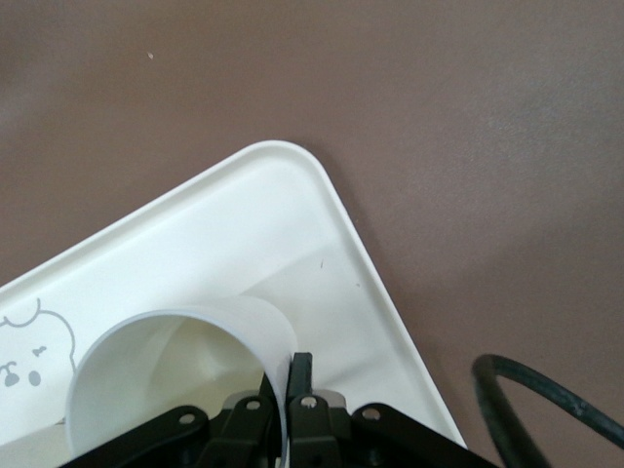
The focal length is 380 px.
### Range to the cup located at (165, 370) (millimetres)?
185 mm

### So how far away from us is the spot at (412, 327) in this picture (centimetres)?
20.4 cm

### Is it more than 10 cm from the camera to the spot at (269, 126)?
yes

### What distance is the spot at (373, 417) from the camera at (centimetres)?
10.8 cm

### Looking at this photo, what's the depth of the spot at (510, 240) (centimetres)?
19.7 cm

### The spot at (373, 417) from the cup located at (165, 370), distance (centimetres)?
12.0 cm

